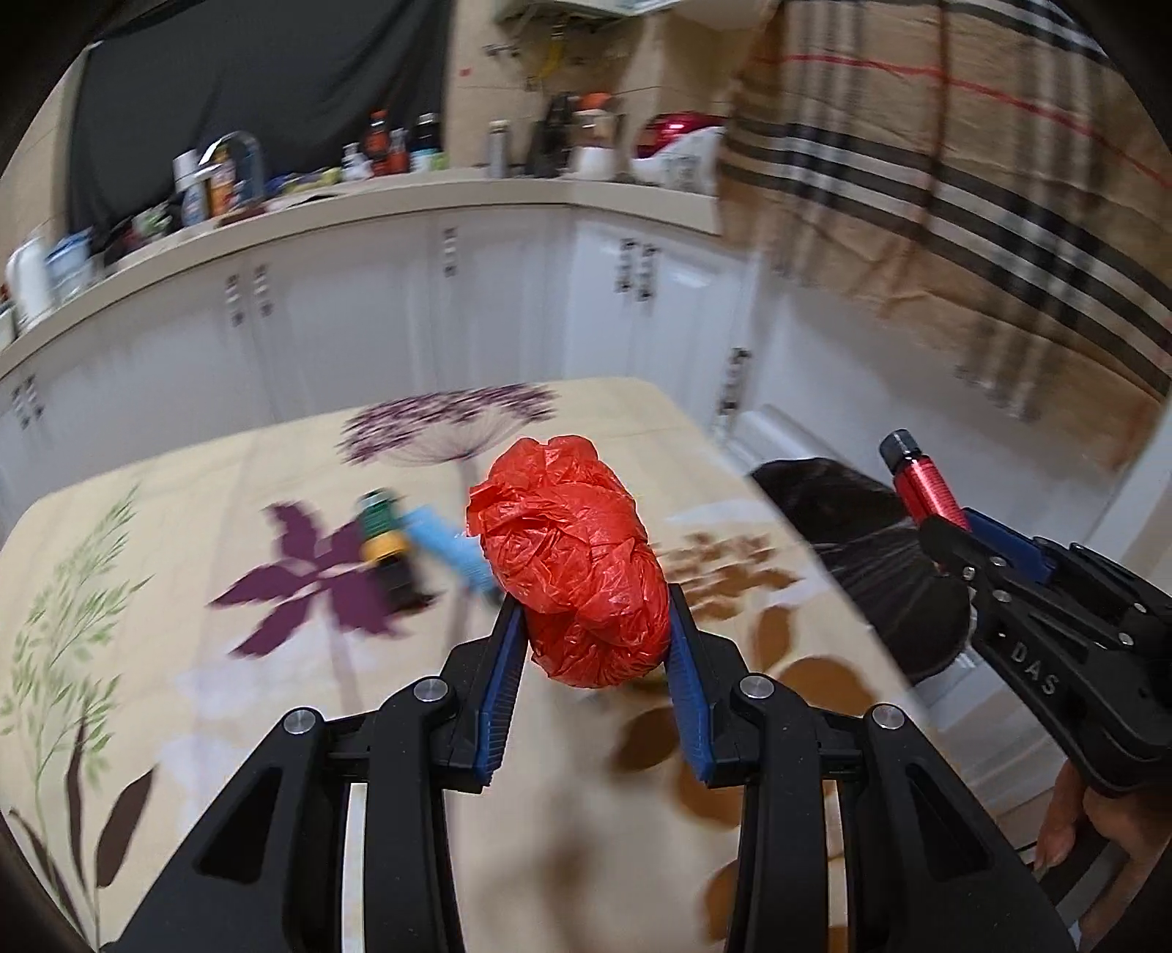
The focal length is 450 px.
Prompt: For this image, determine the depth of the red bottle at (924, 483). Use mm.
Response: Somewhere near 161 millimeters.

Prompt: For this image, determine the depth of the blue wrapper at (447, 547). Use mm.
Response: Somewhere near 216 millimeters.

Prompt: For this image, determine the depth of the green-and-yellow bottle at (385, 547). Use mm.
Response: Somewhere near 202 millimeters.

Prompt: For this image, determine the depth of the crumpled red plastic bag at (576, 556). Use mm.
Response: Somewhere near 107 millimeters.

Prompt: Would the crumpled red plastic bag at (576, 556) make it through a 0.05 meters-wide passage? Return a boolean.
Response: True

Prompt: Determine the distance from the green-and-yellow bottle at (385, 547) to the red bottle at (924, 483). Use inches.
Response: 10.0 inches or so.

